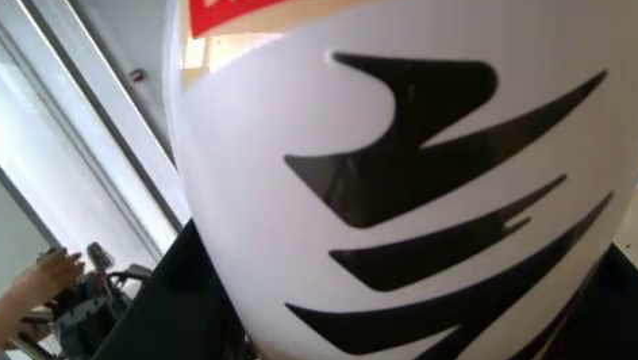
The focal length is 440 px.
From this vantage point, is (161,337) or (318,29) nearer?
(318,29)

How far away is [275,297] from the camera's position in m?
0.068

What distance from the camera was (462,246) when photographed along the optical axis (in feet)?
0.188

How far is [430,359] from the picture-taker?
67 millimetres

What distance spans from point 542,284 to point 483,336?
12 millimetres

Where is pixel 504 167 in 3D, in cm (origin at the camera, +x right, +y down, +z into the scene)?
(2.3, -0.2, 5.3)

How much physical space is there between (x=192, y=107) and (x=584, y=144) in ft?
0.170

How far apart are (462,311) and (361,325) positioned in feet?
0.049

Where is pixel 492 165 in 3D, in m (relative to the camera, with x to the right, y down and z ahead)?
(0.021, -0.002, 0.053)

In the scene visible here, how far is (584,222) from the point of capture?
0.059 meters

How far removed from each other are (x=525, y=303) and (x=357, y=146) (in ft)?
0.118

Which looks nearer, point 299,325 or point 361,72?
point 361,72

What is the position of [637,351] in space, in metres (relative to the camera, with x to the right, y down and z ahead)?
(0.049, 0.026, 0.064)

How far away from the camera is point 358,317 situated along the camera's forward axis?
0.064 m

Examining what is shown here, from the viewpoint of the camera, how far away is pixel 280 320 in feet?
0.232

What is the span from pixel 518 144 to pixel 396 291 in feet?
0.084

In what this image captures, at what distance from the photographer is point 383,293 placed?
6.1 centimetres

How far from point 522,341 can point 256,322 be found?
0.143ft

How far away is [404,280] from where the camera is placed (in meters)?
0.060

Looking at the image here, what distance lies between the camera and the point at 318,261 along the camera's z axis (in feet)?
0.199
